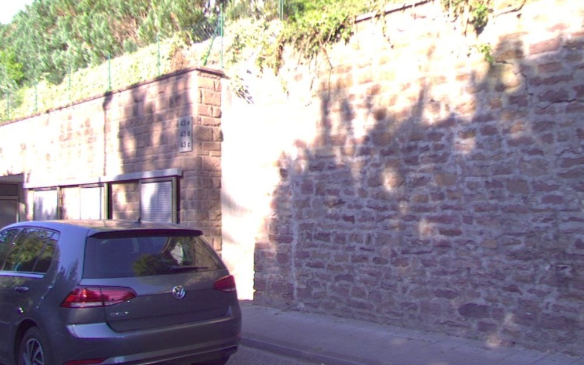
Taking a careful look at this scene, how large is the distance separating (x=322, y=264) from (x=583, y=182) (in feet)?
12.1

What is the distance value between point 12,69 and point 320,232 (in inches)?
604

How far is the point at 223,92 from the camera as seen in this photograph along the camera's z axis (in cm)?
1077

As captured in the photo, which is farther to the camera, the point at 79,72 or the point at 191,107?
the point at 79,72

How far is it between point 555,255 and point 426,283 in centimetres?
159

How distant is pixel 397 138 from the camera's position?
6.92 metres

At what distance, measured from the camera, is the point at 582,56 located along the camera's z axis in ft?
17.4

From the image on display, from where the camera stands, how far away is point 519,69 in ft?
18.9

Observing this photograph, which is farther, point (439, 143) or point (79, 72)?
point (79, 72)

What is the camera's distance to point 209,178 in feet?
34.4

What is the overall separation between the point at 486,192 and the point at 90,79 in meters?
12.2

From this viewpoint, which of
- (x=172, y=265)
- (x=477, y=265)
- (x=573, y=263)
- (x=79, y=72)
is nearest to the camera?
(x=172, y=265)

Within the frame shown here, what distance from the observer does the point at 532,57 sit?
566 cm

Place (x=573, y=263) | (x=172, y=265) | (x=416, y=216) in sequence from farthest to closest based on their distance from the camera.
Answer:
1. (x=416, y=216)
2. (x=573, y=263)
3. (x=172, y=265)

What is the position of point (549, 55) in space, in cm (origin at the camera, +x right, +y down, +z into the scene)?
(252, -121, 549)

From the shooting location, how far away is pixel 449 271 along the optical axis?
643 centimetres

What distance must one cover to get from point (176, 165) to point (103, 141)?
288cm

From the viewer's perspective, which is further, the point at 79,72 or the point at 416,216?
the point at 79,72

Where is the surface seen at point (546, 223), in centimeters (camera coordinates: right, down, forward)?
(253, 39, 556)

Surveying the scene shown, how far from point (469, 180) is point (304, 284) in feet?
9.87

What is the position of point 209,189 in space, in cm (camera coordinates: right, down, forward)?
(-142, 12, 1049)

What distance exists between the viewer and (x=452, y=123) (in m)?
6.34

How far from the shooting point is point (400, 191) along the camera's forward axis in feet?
22.5
